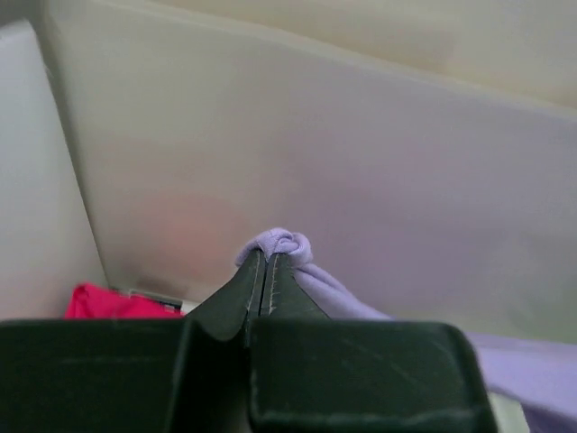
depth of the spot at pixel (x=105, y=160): 53.9 cm.
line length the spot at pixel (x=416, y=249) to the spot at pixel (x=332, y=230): 14.5 cm.
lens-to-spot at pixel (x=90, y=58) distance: 43.5 cm.
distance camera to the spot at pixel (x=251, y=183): 54.0 cm.
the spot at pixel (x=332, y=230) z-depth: 58.6 cm.
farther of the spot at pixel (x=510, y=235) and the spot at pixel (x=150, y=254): The spot at pixel (x=150, y=254).
